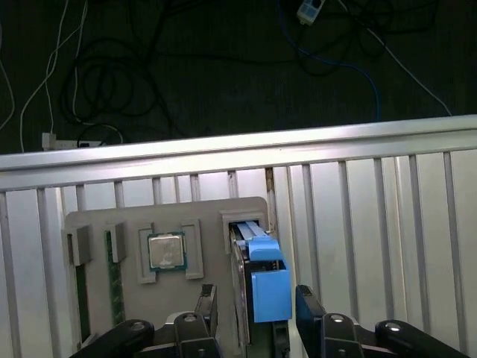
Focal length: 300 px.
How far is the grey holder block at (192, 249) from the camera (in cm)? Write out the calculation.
True span: about 5.8 cm
Edge pixels: (190, 220), (195, 278)
Span in the image = sqrt((195 - 190)^2 + (278 - 220)^2) = 58 px
Depth = focal length * true span / span in the image = 300 * 5.8 / 58 = 30.0 cm
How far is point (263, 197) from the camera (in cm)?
31.5
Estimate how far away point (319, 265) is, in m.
0.316
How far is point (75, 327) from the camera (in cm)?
28.7
